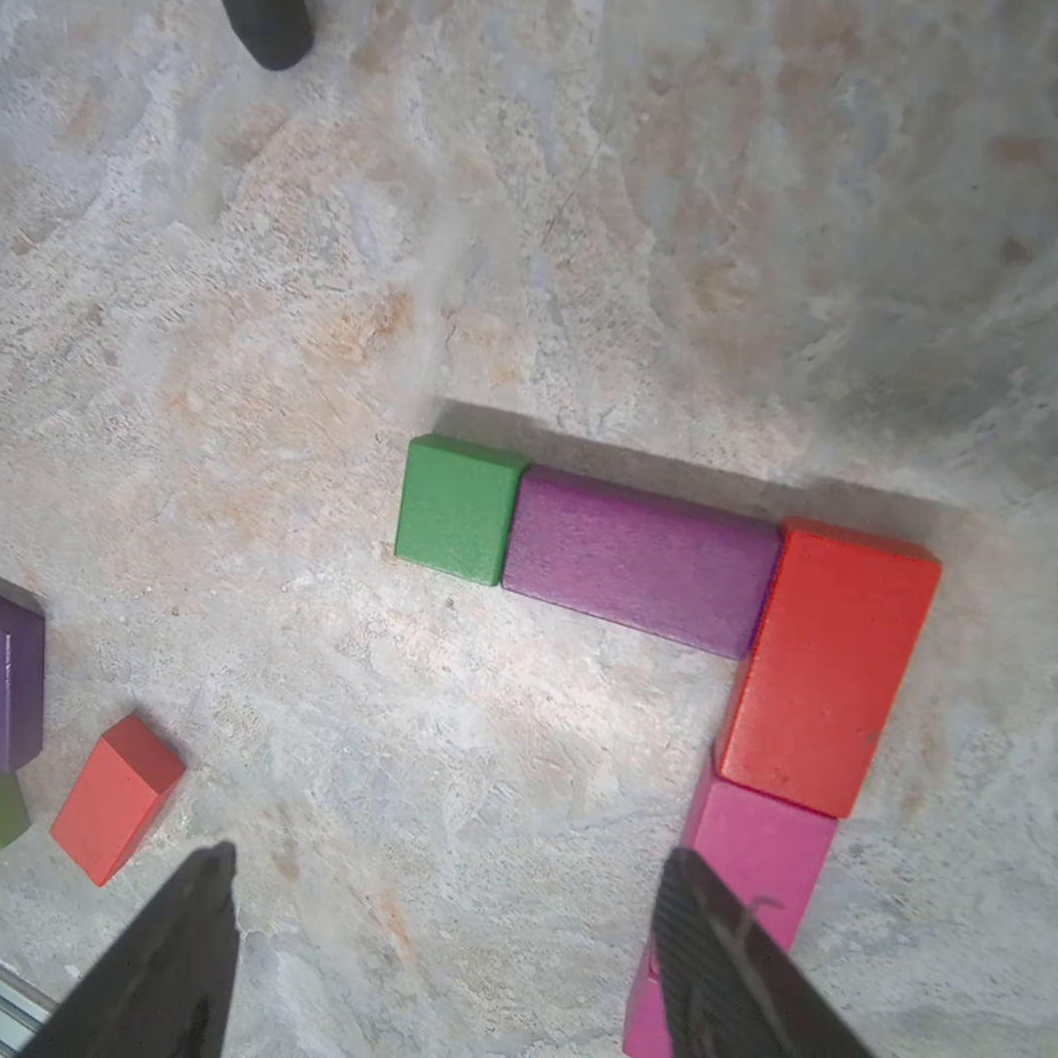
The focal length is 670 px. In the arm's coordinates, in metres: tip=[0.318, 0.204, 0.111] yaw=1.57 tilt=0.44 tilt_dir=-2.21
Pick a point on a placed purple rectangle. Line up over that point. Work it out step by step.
Placed purple rectangle: at (639, 560)
Spot straight below the gripper: (573, 610)
Offset right in the image: about 0.018 m
Offset up in the image: about 0.020 m
Image right, in the arm's axes = (cos(yaw), sin(yaw)) = (cos(1.57), sin(1.57)) = (0.001, 1.000)
Image up, in the arm's axes = (-sin(yaw), cos(yaw)) = (-1.000, 0.001)
Move = offset right * image right + offset up * image up = 0.018 * (0.001, 1.000) + 0.020 * (-1.000, 0.001) = (-0.020, 0.018) m
Target = tip + move = (0.318, 0.204) + (-0.020, 0.018) = (0.298, 0.222) m
Length of the move = sqrt((-0.020)^2 + 0.018^2) = 0.027 m
Lined up to begin with (within 0.02 m)? 0.027 >= 0.02, so no
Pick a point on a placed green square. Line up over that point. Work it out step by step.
Placed green square: at (460, 506)
Spot straight below the gripper: (573, 610)
Offset right in the image: about -0.027 m
Offset up in the image: about 0.029 m
Image right, in the arm's axes = (cos(yaw), sin(yaw)) = (cos(1.57), sin(1.57)) = (0.001, 1.000)
Image up, in the arm's axes = (-sin(yaw), cos(yaw)) = (-1.000, 0.001)
Move = offset right * image right + offset up * image up = -0.027 * (0.001, 1.000) + 0.029 * (-1.000, 0.001) = (-0.029, -0.027) m
Target = tip + move = (0.318, 0.204) + (-0.029, -0.027) = (0.289, 0.177) m
Length of the move = sqrt((-0.029)^2 + (-0.027)^2) = 0.040 m
Lined up to begin with (within 0.02 m)? 0.040 >= 0.02, so no
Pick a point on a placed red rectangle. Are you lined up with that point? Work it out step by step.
Placed red rectangle: at (829, 665)
Spot straight below the gripper: (573, 610)
Offset right in the image: about 0.061 m
Offset up in the image: about 0.002 m
Image right, in the arm's axes = (cos(yaw), sin(yaw)) = (cos(1.57), sin(1.57)) = (0.001, 1.000)
Image up, in the arm's axes = (-sin(yaw), cos(yaw)) = (-1.000, 0.001)
Move = offset right * image right + offset up * image up = 0.061 * (0.001, 1.000) + 0.002 * (-1.000, 0.001) = (-0.002, 0.061) m
Target = tip + move = (0.318, 0.204) + (-0.002, 0.061) = (0.316, 0.265) m
Length of the move = sqrt((-0.002)^2 + 0.061^2) = 0.061 m
Lined up (within 0.02 m)? 0.061 >= 0.02, so no
